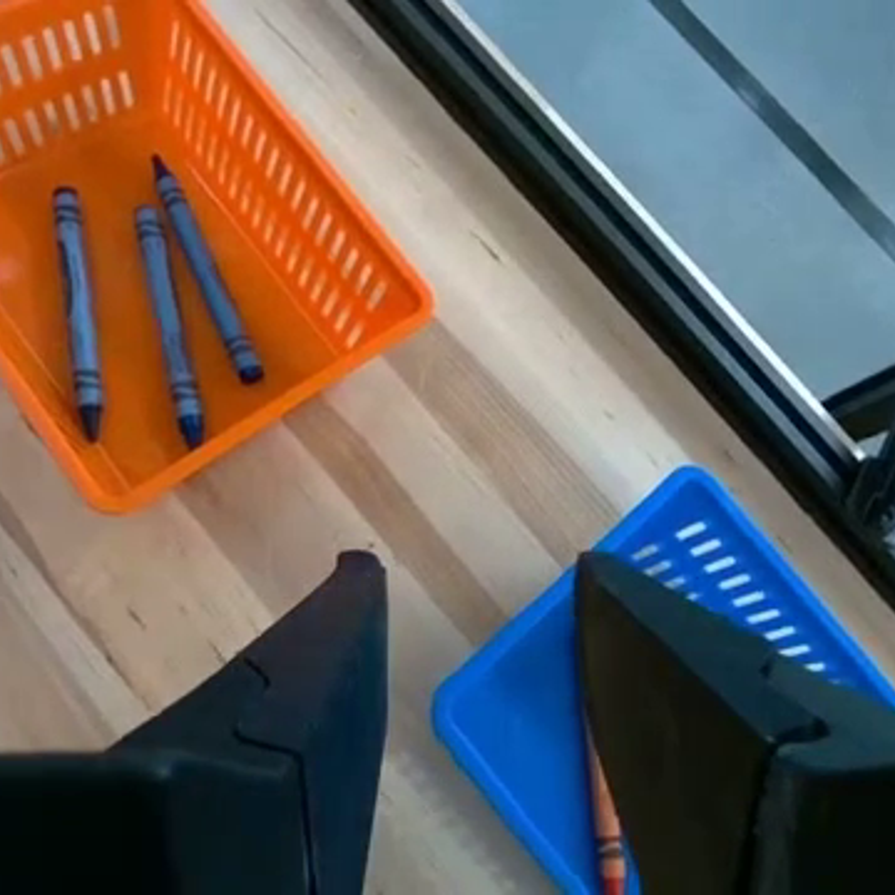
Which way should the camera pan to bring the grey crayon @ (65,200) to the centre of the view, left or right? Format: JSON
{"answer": "left"}
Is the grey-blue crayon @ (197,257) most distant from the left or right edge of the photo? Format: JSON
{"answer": "right"}
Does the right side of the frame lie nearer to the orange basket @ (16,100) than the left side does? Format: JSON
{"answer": "no"}
